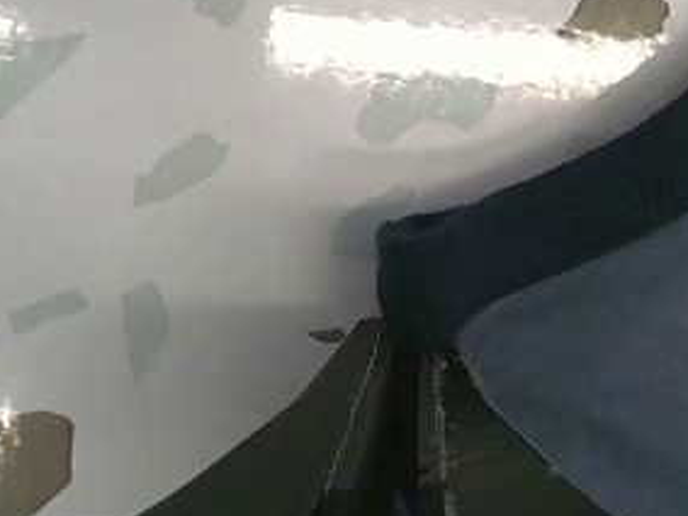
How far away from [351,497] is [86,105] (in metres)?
0.078

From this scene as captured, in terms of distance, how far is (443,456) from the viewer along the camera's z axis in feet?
0.304

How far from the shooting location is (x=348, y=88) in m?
0.144

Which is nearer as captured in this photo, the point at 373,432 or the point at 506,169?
the point at 373,432

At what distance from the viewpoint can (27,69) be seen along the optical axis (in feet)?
0.448

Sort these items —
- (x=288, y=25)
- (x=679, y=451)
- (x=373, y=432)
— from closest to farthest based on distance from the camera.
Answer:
(x=373, y=432)
(x=288, y=25)
(x=679, y=451)

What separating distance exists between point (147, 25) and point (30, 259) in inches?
1.47

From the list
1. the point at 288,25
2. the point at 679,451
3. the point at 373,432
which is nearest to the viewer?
the point at 373,432

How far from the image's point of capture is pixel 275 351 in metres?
0.151

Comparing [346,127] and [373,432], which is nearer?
[373,432]

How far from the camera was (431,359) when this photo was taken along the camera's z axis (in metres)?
0.124

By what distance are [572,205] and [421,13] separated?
0.040 meters

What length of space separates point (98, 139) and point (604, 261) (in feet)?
0.272

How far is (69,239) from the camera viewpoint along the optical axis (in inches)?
5.61

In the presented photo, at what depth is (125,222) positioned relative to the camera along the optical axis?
143 millimetres

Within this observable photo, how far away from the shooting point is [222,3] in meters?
0.139

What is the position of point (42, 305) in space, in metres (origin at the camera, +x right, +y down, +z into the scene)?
(-0.043, 0.007, 0.144)

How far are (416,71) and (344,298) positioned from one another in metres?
0.037

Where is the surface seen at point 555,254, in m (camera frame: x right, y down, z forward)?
(0.035, -0.001, 0.154)

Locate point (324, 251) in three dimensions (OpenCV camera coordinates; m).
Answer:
(-0.003, -0.001, 0.149)

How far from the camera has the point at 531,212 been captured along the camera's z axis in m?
0.152

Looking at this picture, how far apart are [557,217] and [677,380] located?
3.8 centimetres

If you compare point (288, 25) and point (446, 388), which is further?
point (288, 25)
